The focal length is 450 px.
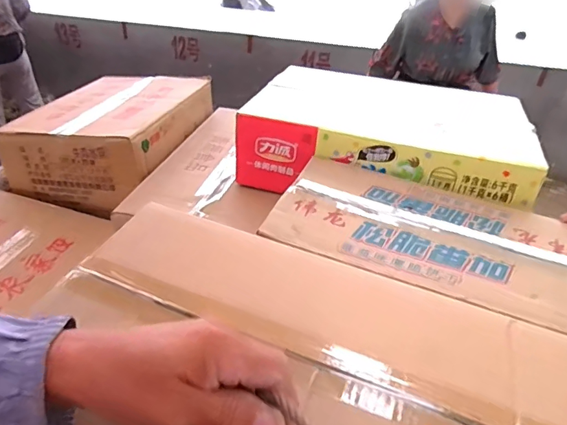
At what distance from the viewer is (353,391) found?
1.101 feet

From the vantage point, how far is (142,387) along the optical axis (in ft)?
0.857

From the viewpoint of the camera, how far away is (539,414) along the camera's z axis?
0.345m

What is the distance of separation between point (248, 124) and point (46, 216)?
1.341ft

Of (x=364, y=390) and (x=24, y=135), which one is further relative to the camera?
(x=24, y=135)

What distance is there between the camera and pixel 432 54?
1917 millimetres

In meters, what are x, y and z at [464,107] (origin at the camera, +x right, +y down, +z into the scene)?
(0.323, -0.189, 0.823)

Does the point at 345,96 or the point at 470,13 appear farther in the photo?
the point at 470,13

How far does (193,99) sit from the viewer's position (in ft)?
3.255

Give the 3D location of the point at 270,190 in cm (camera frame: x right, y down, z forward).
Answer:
(-2.3, -3.8, 77.7)

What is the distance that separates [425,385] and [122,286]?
0.892 feet

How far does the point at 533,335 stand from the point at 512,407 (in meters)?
0.082

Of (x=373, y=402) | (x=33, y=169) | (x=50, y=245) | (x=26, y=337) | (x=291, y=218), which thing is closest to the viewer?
(x=26, y=337)

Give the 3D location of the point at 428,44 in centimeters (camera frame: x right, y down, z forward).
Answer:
(60.8, -70.7, 192.0)

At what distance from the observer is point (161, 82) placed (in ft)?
3.474

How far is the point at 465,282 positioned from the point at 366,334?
0.591 feet

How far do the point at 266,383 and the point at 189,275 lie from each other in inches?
7.23

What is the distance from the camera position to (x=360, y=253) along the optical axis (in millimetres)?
536

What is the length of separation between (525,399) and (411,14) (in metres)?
1.889

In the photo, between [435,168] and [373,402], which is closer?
[373,402]

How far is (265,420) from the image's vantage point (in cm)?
27.1

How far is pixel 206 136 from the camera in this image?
98.1 centimetres

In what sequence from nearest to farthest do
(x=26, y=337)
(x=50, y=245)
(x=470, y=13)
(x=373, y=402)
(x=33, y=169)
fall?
1. (x=26, y=337)
2. (x=373, y=402)
3. (x=50, y=245)
4. (x=33, y=169)
5. (x=470, y=13)
